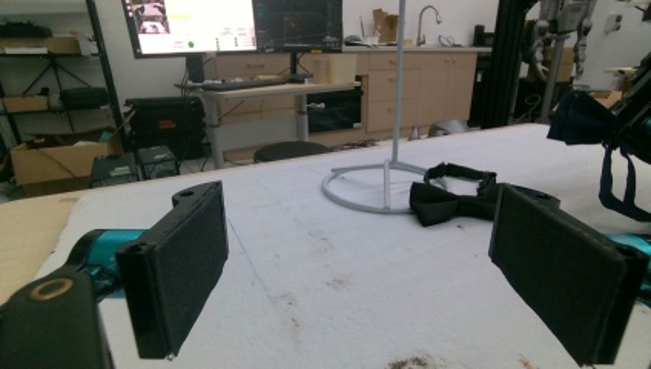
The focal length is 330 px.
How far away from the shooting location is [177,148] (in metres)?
2.647

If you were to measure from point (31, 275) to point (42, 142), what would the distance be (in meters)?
2.544

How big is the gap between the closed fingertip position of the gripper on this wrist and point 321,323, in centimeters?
9.7

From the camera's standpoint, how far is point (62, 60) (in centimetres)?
248.1

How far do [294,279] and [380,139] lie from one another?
311.4 centimetres

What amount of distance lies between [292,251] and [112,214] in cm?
19.0

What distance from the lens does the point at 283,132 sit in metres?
2.130

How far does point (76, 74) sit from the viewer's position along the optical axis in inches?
100.00

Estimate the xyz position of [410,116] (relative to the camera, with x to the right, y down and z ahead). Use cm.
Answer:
(83.8, -67.8, 330.0)

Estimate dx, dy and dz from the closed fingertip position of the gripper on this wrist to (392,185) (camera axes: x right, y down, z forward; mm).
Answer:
(64, -7, 259)

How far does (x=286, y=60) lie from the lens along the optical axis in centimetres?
255.3

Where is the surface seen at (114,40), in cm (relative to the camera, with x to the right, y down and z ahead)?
(-159.9, -108.6, 249.8)

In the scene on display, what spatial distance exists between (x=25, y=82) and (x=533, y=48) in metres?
4.239

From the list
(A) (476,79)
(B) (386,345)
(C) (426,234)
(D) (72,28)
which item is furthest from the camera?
(A) (476,79)

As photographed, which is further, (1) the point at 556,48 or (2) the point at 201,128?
(1) the point at 556,48

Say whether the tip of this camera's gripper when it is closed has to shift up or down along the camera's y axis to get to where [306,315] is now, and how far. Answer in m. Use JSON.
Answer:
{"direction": "down", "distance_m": 0.066}

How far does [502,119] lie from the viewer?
8.170 feet

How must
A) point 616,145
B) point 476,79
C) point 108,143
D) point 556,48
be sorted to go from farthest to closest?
point 476,79 → point 556,48 → point 108,143 → point 616,145

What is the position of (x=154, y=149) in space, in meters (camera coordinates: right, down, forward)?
(-0.896, -0.181, 1.732)

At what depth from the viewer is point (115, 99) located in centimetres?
236.8

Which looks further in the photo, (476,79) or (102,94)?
(476,79)

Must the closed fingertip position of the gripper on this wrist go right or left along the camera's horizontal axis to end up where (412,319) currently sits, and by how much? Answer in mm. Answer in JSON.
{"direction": "right", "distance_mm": 38}

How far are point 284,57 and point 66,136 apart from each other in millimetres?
1598

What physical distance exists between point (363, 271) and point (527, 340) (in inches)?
3.86

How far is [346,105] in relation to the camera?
118.00 inches

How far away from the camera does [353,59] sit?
1737 mm

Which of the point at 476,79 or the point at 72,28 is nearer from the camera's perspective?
the point at 72,28
